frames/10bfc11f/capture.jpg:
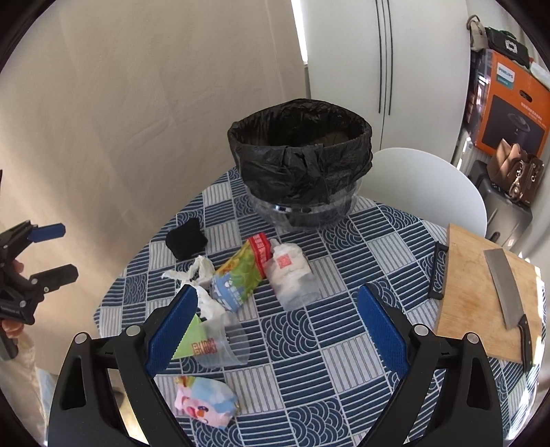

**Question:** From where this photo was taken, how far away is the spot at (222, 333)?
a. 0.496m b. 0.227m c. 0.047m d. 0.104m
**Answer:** b

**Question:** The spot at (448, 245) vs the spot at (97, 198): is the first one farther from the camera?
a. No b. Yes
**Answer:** a

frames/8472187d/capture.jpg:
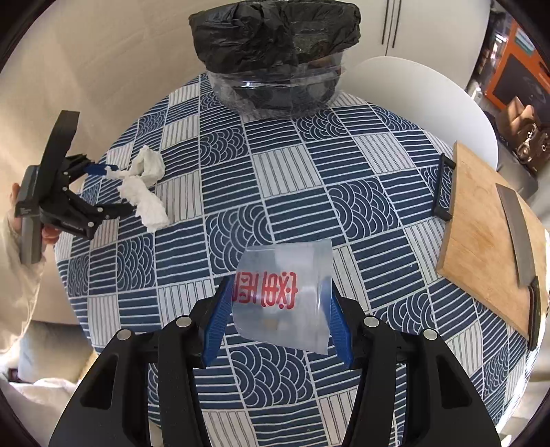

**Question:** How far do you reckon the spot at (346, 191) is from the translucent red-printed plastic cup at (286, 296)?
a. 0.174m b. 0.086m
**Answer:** a

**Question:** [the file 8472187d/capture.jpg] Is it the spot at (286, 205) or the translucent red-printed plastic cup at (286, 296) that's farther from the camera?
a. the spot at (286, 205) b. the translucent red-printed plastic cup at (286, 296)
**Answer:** a

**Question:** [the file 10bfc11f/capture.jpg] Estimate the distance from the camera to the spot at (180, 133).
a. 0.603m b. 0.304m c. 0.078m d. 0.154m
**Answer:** a

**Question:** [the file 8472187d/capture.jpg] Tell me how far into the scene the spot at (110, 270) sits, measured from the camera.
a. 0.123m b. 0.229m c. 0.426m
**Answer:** b

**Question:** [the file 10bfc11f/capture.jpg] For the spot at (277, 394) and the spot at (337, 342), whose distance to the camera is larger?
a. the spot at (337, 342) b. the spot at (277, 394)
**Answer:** a

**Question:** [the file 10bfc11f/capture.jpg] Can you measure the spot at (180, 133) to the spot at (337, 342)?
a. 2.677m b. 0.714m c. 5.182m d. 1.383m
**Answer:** b

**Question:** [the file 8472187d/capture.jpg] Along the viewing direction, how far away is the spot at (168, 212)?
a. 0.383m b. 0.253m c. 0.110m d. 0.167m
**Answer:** b

